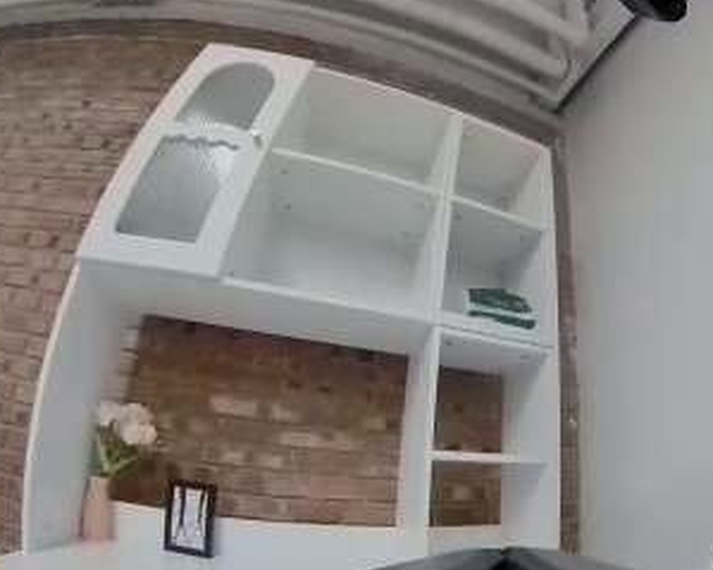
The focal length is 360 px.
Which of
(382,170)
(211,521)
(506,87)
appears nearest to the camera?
(211,521)

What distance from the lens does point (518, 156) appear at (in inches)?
41.17

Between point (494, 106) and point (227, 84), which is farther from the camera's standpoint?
point (494, 106)

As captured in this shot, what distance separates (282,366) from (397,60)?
1.408m

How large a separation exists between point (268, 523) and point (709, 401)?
106.2 cm

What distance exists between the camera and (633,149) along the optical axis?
1.021 metres

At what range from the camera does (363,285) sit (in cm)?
100.8

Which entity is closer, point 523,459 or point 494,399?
point 523,459

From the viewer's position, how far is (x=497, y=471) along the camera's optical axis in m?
0.881

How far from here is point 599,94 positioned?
51.64 inches

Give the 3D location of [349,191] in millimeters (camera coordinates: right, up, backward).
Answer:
(-22, 227, -930)

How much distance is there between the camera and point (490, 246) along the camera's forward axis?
984mm

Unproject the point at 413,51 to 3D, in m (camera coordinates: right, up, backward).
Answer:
(0.179, 1.039, -1.532)

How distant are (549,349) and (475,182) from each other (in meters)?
0.682

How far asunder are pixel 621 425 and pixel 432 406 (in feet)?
2.070

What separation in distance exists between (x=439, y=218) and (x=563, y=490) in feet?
2.975

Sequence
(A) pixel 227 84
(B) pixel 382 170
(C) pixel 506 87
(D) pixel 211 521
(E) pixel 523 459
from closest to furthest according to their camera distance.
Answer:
(E) pixel 523 459
(D) pixel 211 521
(A) pixel 227 84
(B) pixel 382 170
(C) pixel 506 87

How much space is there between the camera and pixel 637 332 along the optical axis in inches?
31.72

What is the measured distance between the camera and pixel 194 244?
0.723 metres

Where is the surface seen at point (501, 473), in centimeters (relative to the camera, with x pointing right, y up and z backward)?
(35.9, -50.0, -80.9)

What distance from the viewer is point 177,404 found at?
905mm

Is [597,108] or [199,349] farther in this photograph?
[597,108]

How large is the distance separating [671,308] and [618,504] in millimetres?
593
